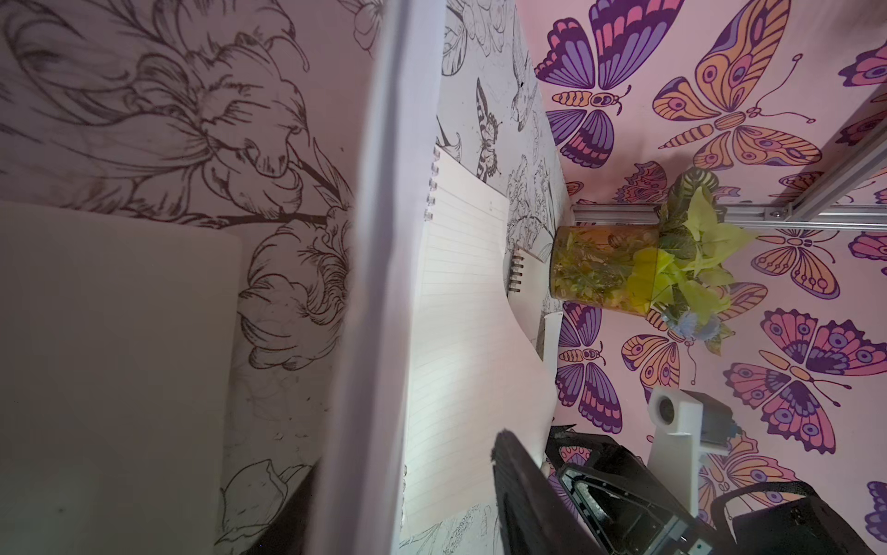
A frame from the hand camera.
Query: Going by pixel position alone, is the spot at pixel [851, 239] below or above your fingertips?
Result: Above
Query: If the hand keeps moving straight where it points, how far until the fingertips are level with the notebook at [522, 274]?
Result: Approx. 12 inches
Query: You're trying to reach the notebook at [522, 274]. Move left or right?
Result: Right
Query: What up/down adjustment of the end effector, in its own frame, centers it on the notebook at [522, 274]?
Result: 4 inches down
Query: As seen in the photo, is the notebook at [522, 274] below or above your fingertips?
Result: Above
